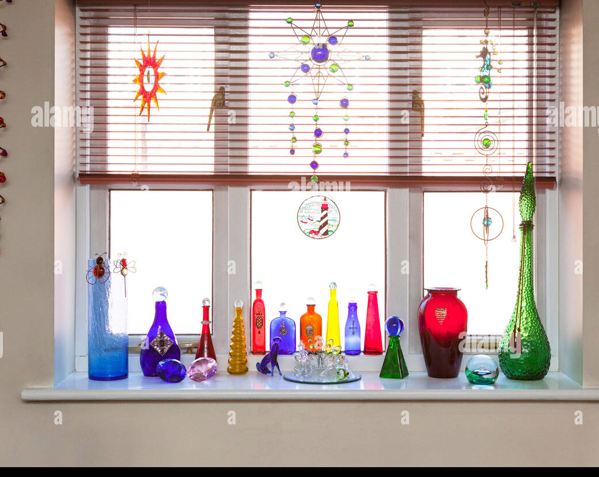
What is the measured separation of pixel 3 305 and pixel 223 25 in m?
1.08

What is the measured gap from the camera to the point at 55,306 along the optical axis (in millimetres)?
1887

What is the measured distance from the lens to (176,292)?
2.11m

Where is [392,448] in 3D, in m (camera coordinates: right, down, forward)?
(0.26, 0.59, 1.82)

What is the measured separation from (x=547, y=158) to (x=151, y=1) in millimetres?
1355

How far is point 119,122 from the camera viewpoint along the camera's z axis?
6.70 ft

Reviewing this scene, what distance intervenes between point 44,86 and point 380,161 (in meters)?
1.03

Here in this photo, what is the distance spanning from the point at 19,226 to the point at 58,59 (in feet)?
1.64

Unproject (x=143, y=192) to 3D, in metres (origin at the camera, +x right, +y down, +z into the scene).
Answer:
(-0.51, -0.15, 2.11)

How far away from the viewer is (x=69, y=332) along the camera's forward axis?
202cm

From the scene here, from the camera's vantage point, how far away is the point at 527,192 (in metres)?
1.92

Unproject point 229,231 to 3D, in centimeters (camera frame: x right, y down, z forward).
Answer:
(-22, -2, 208)

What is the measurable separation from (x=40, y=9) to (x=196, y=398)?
47.4 inches

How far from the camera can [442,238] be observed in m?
2.08

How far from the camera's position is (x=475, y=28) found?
2.03 metres

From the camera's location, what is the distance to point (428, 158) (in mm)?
2029

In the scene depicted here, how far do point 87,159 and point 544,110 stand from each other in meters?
1.47

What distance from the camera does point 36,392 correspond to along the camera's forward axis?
6.01ft
